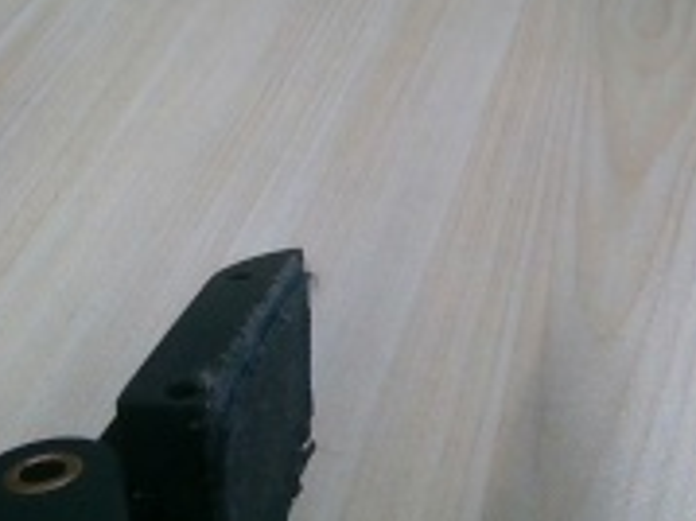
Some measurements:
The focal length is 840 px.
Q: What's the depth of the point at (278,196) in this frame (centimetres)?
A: 18.9 cm, roughly.
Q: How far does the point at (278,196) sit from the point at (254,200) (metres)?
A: Approximately 0.005 m.
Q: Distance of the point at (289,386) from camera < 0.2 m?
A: Yes.
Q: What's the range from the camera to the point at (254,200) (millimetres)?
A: About 189 mm from the camera.
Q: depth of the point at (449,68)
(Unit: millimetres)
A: I'd estimate 211 mm.
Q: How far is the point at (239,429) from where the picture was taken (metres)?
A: It's about 0.076 m away.
